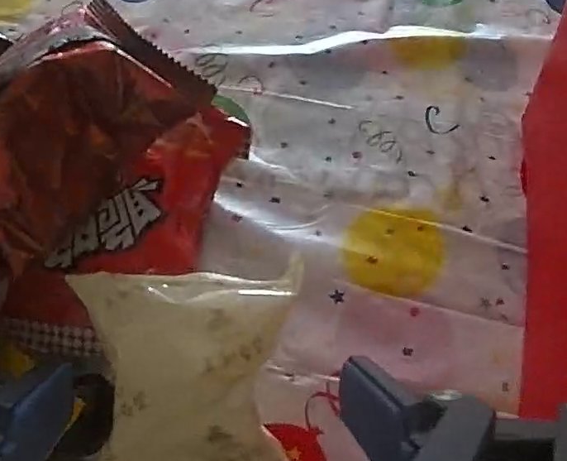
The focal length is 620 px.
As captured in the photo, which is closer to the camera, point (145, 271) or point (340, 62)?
point (145, 271)

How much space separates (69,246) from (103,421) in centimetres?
6.0

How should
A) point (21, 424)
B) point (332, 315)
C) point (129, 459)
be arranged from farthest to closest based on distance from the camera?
point (332, 315)
point (129, 459)
point (21, 424)

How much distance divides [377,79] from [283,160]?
0.076 meters

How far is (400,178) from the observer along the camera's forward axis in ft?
0.858

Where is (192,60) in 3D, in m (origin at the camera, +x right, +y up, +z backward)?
(-0.045, 0.086, -0.301)

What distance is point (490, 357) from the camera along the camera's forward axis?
0.212 metres

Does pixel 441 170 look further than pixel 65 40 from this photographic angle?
Yes

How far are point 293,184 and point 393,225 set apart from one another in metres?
0.045

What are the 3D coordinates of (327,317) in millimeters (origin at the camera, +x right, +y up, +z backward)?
(16, -31, -219)

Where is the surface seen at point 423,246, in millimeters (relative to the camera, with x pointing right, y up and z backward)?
(56, -6, -240)

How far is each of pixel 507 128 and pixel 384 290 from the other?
0.117 meters

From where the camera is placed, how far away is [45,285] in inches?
7.81

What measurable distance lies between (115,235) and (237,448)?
8.4 cm

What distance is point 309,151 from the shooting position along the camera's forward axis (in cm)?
26.8

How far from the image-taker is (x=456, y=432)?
0.273 feet

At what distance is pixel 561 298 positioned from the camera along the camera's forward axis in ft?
0.624

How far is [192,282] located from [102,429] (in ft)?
0.197

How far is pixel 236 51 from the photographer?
308mm

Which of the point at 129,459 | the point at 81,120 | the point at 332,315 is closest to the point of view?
the point at 129,459

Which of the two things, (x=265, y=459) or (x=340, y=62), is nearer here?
(x=265, y=459)

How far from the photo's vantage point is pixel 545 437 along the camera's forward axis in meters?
0.086

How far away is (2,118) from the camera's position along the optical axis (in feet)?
0.542
